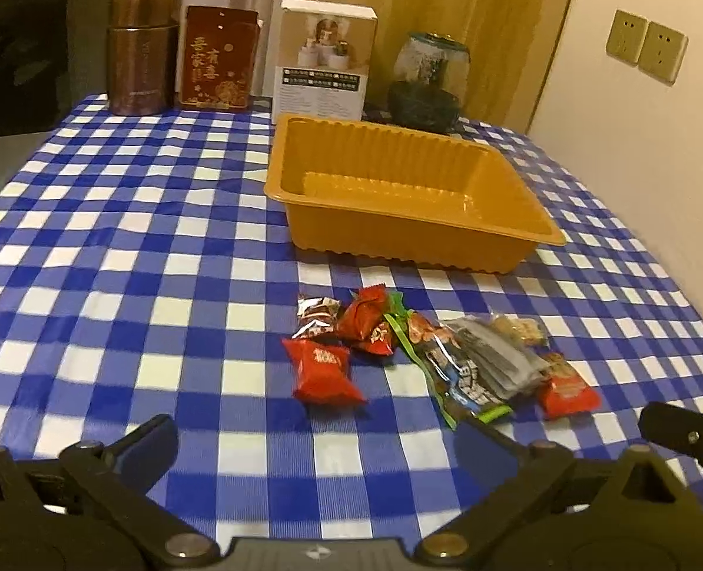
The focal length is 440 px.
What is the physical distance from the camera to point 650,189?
0.55m

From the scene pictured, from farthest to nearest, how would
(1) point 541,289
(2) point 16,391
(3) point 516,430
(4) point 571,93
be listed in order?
(4) point 571,93
(1) point 541,289
(3) point 516,430
(2) point 16,391

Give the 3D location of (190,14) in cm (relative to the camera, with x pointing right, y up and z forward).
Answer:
(-21.7, 38.7, 50.4)

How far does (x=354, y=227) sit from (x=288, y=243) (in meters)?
0.07

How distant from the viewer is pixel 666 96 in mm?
493

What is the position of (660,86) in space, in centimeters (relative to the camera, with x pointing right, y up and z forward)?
(48.1, 31.3, 50.3)

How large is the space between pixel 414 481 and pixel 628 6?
2.596 feet

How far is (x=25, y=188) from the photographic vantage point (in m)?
0.38

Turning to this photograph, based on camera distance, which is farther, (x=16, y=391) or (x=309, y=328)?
(x=309, y=328)

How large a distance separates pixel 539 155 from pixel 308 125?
0.50 meters

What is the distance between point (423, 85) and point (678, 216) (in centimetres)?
43.7

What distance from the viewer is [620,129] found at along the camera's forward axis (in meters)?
0.60

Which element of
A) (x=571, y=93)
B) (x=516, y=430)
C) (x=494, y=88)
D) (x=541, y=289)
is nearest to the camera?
(x=516, y=430)

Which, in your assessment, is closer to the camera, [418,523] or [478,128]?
[418,523]

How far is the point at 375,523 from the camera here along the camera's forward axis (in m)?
0.21

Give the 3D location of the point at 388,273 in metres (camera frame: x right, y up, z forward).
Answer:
(0.032, 0.011, 0.384)

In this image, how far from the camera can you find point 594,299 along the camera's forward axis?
0.42 metres

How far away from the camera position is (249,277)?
34.5 cm

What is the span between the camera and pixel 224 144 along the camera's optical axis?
527mm

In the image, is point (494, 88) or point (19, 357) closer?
point (19, 357)

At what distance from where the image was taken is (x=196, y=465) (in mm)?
214

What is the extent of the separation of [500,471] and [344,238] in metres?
0.29

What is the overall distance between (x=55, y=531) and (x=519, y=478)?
0.281 ft
